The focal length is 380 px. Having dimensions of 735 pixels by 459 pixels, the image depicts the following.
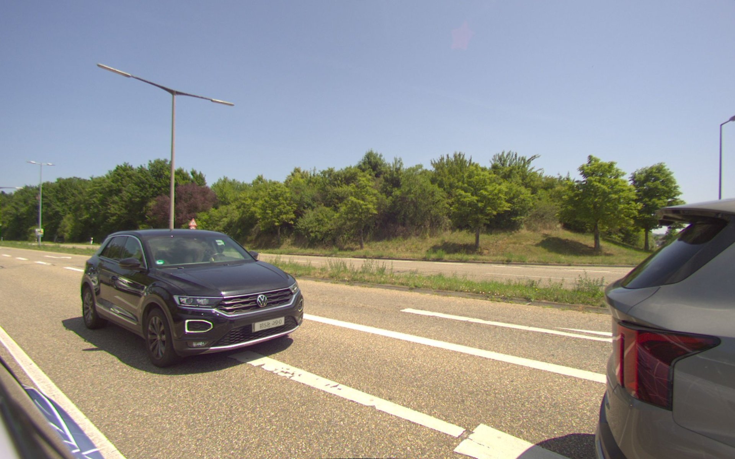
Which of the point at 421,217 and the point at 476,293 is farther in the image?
the point at 421,217

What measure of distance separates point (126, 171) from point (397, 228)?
178 ft

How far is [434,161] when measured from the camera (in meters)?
35.7

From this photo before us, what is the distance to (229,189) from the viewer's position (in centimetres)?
5236

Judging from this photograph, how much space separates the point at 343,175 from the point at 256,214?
10.3 m

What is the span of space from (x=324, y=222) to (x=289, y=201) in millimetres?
4901

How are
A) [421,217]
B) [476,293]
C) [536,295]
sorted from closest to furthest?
[536,295]
[476,293]
[421,217]

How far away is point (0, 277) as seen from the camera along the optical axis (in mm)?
13219

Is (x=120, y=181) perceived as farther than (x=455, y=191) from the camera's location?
Yes

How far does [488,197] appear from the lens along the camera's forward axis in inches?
1057

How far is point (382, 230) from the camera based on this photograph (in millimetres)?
33811

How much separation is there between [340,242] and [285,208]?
7.69m

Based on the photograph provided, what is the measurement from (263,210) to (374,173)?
1291 cm

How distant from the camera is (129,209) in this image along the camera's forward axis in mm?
58138

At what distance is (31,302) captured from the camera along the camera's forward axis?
27.2 feet

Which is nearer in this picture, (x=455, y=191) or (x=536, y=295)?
(x=536, y=295)

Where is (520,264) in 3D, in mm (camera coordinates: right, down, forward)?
(7982, 1757, 19194)

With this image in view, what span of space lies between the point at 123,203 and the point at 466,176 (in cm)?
5772

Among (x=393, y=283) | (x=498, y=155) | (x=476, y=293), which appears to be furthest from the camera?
(x=498, y=155)

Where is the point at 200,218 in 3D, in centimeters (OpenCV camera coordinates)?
(-2098, -122, 4980)

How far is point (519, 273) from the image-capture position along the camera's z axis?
13819 mm

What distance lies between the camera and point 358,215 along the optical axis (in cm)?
3153

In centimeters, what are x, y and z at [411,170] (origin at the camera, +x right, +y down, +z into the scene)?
(423, -475, 3252)
